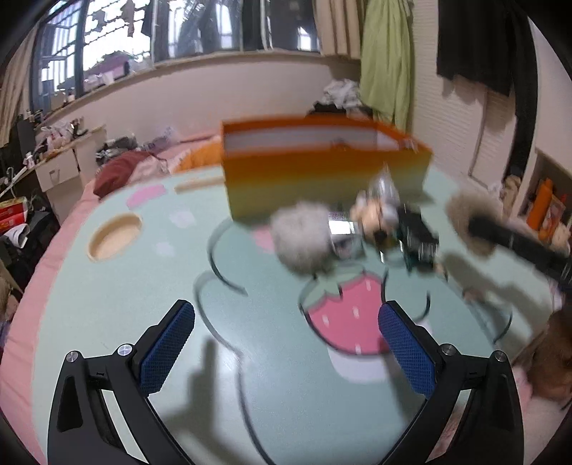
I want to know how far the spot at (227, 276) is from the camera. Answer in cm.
15.9 cm
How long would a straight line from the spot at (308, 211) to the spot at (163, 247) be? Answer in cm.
13.4 cm
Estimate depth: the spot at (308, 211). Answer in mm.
172 mm
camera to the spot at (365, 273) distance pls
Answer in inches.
6.4 in
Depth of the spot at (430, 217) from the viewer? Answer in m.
0.217 m
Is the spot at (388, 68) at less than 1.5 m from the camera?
yes
